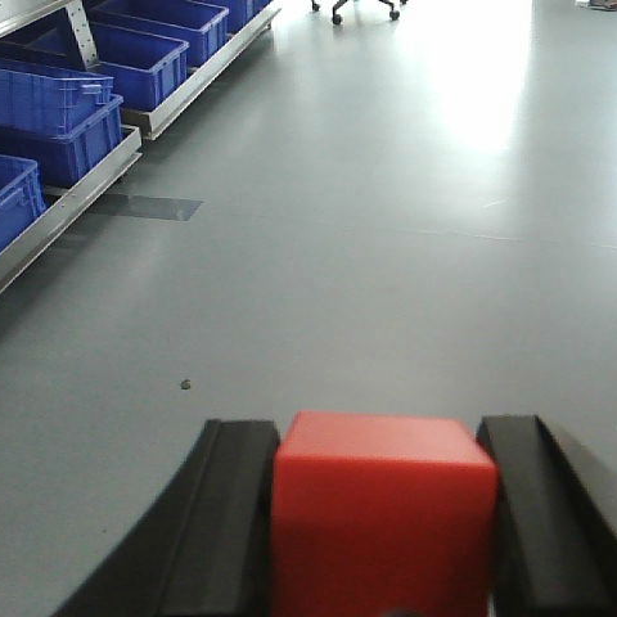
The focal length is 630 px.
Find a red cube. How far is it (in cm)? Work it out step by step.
Pixel: (384, 498)
Endpoints: (273, 513), (492, 520)
Apparent size = sqrt((492 - 273)**2 + (520 - 513)**2) = 219 px
Real size ~ 3.4 cm
Distance from the camera = focal length * real size / apparent size = 630 * 3.4 / 219 = 9.8 cm
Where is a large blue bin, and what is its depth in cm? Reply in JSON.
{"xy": [8, 93], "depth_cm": 179.4}
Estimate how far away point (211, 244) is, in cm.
203.2
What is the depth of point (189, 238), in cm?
207.2
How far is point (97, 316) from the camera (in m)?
1.78
